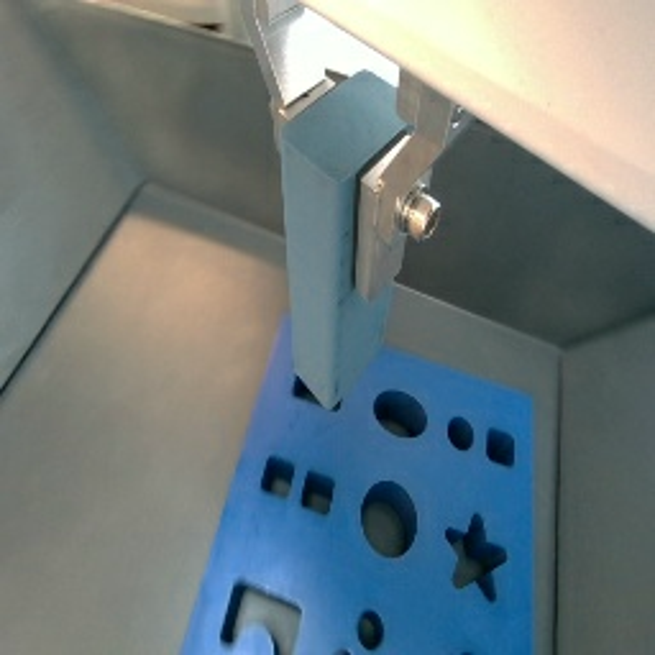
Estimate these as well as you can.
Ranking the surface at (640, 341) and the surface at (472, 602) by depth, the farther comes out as the surface at (640, 341).
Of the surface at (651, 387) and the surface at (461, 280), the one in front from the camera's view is the surface at (651, 387).
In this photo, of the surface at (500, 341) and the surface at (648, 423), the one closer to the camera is the surface at (648, 423).
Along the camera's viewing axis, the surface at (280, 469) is 33.6 centimeters out.
